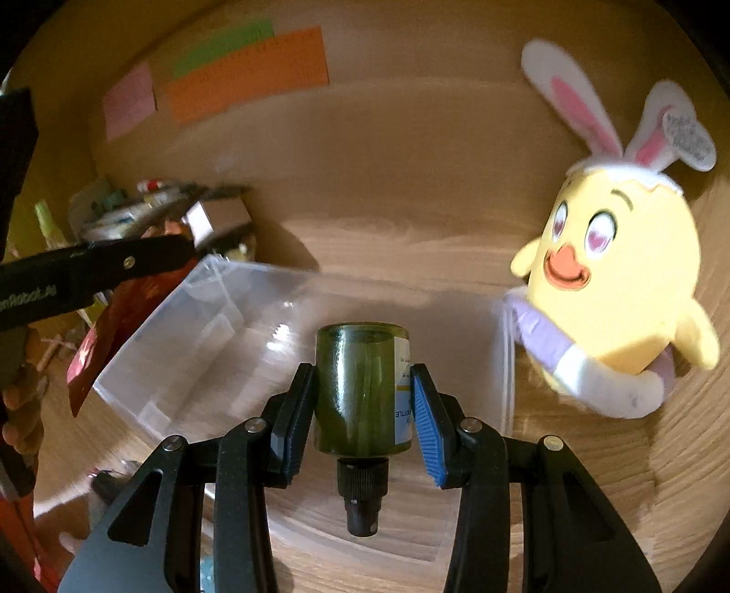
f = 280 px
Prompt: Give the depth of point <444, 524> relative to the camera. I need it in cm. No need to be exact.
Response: Maybe 13 cm.

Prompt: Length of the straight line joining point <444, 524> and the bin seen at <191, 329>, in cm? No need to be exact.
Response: Just about 25 cm.

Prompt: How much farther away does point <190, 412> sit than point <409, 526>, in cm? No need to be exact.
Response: It's 7 cm farther away.

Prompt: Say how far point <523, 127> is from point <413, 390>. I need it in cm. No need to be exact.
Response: About 23 cm.

